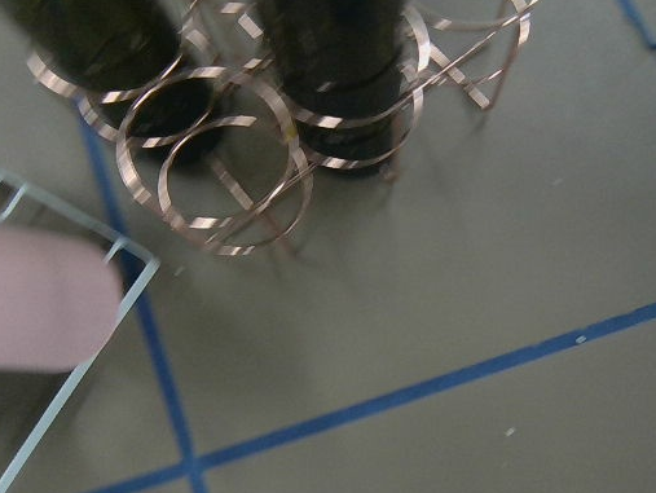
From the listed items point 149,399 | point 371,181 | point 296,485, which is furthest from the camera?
point 371,181

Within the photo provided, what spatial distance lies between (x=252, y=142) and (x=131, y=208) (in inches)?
3.86

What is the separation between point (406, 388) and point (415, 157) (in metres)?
0.160

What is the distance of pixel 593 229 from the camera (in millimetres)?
399

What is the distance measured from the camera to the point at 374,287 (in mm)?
400

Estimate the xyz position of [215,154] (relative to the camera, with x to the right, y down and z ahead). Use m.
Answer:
(-0.081, -0.066, 0.445)

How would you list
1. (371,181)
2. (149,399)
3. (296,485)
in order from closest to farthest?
(296,485) < (149,399) < (371,181)

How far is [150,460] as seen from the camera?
384 millimetres

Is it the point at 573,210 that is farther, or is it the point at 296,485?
the point at 573,210

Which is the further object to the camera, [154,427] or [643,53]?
[643,53]

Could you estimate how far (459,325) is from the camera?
0.389 metres

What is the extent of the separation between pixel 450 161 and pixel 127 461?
0.292m

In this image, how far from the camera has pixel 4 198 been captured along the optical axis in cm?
45.2

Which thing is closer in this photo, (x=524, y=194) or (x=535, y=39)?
(x=524, y=194)

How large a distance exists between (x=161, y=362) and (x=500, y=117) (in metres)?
0.289

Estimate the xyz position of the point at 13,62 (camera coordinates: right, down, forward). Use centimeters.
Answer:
(-24.1, -14.1, 48.1)

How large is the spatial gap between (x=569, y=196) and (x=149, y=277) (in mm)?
294

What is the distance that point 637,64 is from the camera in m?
0.431

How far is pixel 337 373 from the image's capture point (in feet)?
1.270

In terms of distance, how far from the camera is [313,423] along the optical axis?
38.0cm

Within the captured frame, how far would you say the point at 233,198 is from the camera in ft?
1.429

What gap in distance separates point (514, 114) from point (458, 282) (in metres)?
0.129

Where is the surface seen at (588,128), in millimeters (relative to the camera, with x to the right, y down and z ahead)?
(183, -83, 419)
